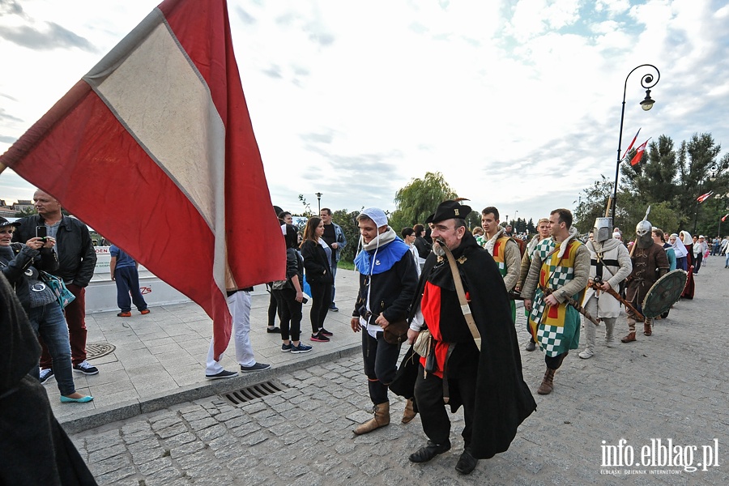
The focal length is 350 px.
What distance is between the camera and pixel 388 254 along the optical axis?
11.6 ft

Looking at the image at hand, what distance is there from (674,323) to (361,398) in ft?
26.7

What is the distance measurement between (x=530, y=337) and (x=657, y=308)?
236 cm

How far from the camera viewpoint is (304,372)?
514cm

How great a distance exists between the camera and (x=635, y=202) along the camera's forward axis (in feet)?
87.2

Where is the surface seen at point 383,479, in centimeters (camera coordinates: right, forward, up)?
(15, 283, -193)

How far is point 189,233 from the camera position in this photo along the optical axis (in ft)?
6.97

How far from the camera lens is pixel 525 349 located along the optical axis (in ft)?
20.3

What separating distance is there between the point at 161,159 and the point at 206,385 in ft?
11.2

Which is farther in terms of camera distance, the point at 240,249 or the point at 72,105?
the point at 240,249

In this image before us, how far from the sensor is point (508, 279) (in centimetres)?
489

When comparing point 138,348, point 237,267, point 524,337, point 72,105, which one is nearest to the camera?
point 72,105

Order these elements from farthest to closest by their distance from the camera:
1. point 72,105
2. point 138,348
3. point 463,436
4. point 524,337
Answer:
point 524,337, point 138,348, point 463,436, point 72,105

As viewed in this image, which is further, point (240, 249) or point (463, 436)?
point (463, 436)

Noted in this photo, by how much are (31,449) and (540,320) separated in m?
4.82

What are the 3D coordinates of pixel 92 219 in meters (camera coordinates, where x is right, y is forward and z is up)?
(-1.41, 1.80, 0.12)

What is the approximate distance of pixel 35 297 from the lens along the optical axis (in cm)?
360

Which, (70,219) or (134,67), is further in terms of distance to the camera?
(70,219)

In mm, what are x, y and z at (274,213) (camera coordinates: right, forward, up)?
(-659, 2539, 216)

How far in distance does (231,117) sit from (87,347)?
559 centimetres

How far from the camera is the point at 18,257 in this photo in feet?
10.9

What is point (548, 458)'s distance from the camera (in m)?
3.08

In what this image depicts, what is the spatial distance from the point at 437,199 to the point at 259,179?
3136 centimetres
